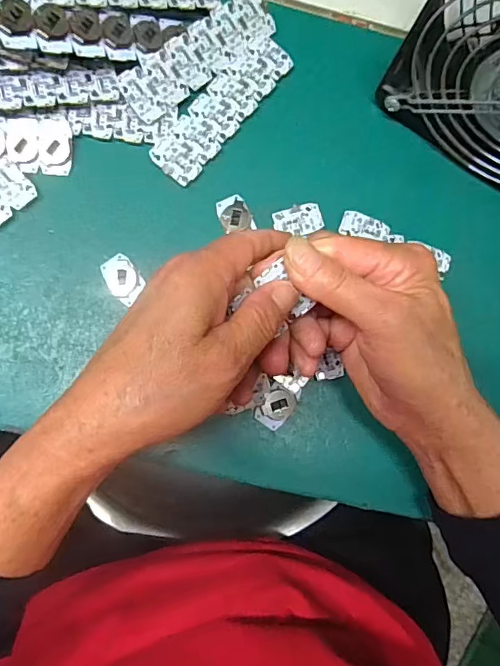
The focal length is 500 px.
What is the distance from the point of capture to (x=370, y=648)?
12.32 inches

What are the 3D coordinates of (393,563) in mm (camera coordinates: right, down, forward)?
(136, 218, 468)

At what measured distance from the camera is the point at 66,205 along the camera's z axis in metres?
0.290

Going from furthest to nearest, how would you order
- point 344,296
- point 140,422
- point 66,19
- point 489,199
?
point 489,199
point 66,19
point 344,296
point 140,422

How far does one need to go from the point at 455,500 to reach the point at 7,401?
9.72 inches

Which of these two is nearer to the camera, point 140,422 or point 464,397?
point 140,422

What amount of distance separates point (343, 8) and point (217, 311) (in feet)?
0.800

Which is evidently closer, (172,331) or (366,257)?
(172,331)

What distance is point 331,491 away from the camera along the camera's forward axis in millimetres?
289

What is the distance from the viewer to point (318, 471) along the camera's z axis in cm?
28.9

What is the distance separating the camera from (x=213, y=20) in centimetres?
29.8

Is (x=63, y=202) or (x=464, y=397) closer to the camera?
(x=464, y=397)

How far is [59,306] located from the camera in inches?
11.21

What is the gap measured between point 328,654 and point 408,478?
0.366 feet

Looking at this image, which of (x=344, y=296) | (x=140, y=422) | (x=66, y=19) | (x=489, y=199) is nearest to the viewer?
(x=140, y=422)

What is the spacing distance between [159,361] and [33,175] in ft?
0.550

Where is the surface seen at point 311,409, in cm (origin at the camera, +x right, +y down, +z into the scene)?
(3.6, 4.5, 29.0)

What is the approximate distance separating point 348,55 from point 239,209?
126 mm

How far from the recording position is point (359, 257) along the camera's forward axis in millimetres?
229

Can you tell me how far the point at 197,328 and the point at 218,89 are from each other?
0.181 m

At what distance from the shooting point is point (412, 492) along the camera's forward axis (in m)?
0.288

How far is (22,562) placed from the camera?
0.205m

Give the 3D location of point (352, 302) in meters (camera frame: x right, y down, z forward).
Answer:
(0.044, -0.013, 0.214)
